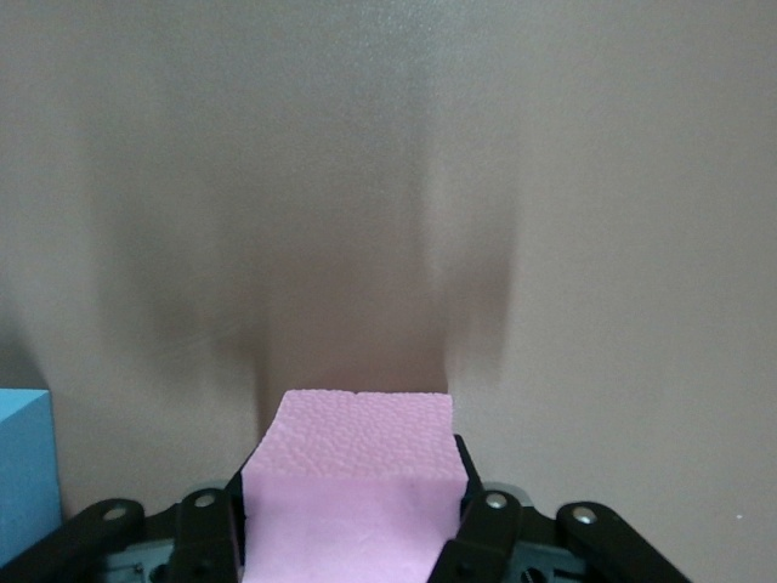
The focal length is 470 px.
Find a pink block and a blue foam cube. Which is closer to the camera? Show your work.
Pink block: pixel (355, 479), depth: about 11.8 cm
Blue foam cube: pixel (30, 509), depth: about 16.0 cm
Comparison: 11.8 < 16.0
Answer: pink block
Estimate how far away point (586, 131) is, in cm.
16.0
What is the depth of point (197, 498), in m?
0.115
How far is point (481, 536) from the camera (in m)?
0.097
